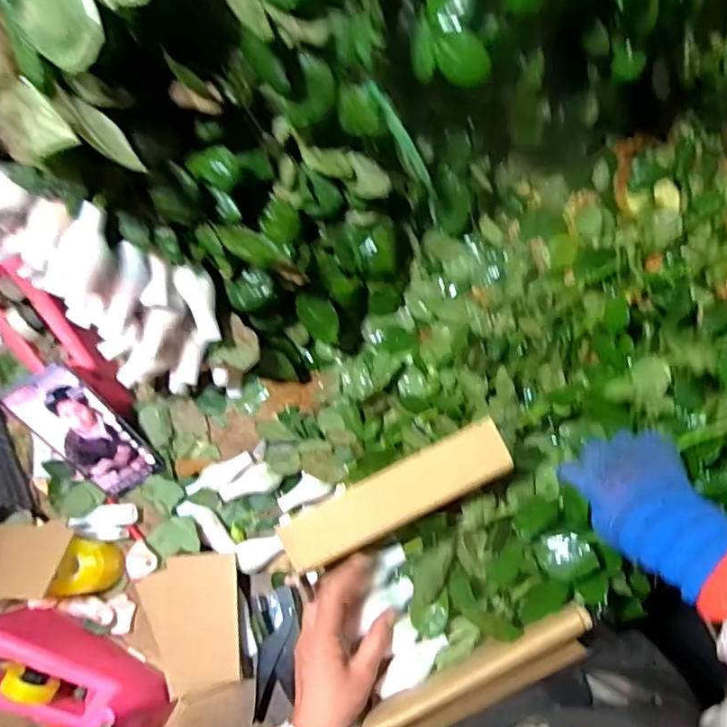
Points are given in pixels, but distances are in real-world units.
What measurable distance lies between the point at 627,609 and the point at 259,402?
495 mm

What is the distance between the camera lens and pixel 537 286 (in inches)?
26.97

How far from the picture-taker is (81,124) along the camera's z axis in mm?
438

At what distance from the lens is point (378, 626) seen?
47.3 cm

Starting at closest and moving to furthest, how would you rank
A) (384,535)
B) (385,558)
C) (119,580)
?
(384,535)
(385,558)
(119,580)

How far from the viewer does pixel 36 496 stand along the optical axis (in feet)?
2.243

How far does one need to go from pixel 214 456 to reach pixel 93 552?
0.166 m

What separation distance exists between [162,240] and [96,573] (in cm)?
37.3

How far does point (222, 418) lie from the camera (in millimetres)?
707

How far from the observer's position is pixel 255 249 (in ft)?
1.712

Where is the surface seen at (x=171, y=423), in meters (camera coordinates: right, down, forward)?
(-0.223, 0.081, 0.692)

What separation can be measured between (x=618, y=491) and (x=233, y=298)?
41.0 centimetres

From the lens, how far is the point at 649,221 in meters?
0.685

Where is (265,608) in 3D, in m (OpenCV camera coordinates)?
(-0.111, 0.284, 0.608)

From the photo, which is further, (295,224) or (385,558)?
(295,224)

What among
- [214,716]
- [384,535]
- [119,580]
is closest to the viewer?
[384,535]

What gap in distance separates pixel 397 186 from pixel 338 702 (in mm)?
542

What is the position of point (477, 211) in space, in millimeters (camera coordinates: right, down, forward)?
(144, -175, 698)

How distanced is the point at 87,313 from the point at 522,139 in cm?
45.6

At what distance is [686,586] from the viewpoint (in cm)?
34.7

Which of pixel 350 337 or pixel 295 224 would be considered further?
pixel 350 337

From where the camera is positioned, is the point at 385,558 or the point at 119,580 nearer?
the point at 385,558

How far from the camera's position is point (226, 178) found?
0.532 meters
